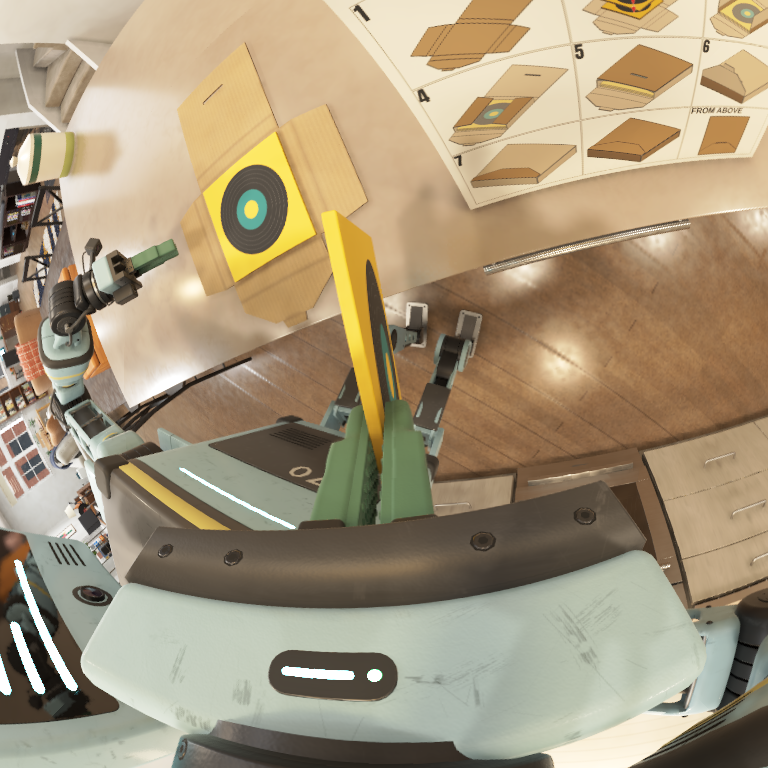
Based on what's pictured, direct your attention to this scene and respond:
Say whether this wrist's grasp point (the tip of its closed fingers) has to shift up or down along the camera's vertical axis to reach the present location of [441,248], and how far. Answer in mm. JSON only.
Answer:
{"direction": "up", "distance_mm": 185}

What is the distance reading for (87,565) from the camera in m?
0.20

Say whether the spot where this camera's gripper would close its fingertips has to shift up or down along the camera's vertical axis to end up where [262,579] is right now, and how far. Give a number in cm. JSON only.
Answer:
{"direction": "down", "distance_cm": 2.0}

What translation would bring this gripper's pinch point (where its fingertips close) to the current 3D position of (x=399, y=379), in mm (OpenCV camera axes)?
(73, -38, 1403)

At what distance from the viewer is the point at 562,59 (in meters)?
0.14

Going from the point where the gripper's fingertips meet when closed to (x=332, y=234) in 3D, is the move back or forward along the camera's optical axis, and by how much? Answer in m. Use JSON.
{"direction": "back", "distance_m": 0.056}

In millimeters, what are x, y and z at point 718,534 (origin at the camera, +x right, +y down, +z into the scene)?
(1098, 494, 604)

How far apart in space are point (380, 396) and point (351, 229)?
70mm

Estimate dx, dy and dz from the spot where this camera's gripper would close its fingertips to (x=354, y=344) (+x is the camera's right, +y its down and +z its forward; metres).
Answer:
(-0.009, -0.030, -0.042)

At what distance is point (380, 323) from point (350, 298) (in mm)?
99

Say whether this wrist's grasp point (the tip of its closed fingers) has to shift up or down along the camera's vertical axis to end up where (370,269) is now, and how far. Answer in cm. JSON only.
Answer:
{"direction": "up", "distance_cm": 8.6}

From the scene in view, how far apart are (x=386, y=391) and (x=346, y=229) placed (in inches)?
3.29

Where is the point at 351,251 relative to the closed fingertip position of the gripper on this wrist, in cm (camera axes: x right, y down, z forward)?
(-1.1, -6.6, -3.7)

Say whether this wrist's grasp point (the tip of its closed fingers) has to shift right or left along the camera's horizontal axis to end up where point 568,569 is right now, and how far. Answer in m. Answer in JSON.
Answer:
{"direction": "right", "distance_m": 0.031}

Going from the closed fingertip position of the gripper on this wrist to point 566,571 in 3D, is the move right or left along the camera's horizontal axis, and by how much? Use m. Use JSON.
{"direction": "right", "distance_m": 0.031}

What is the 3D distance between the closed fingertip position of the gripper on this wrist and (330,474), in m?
0.05

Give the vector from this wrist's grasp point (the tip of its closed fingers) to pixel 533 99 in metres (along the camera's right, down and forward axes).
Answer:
(0.124, -0.253, 0.031)

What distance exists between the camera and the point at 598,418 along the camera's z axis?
1.26 metres

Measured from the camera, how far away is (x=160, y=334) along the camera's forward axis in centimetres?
66.7

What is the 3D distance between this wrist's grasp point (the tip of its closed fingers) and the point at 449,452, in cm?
154.6
